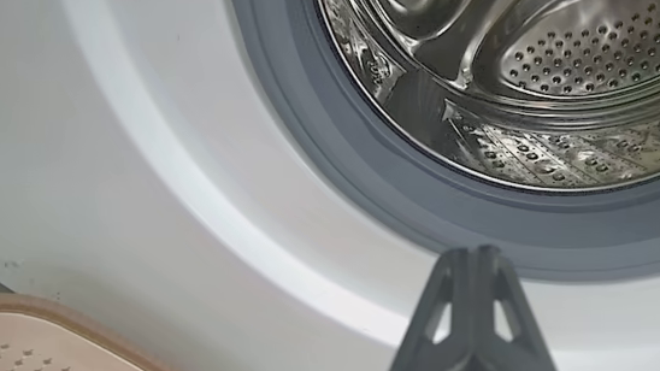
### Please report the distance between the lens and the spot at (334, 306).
0.422 metres

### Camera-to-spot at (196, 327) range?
0.479 metres

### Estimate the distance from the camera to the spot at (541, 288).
0.373 metres

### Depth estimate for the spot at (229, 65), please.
0.359 metres

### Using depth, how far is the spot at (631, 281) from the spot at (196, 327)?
0.320 metres

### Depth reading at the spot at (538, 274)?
0.360 metres

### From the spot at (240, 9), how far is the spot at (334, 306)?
0.201 metres

